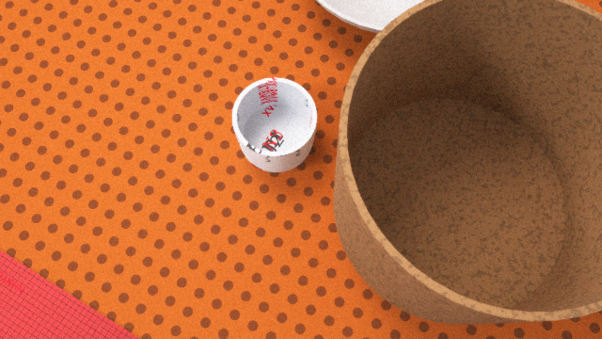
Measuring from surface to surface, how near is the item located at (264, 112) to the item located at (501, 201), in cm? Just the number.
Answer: 2
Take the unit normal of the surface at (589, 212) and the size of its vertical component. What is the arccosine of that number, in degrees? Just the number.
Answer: 88
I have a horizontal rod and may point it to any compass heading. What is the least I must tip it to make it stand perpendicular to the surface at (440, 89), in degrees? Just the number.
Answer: 2
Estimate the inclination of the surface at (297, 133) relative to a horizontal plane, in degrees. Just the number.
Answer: 0
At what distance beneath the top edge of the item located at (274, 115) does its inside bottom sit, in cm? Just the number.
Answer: 4
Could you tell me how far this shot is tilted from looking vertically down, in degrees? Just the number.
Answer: 18
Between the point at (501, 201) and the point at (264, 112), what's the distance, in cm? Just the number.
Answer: 20
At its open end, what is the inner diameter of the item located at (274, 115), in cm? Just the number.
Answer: 6
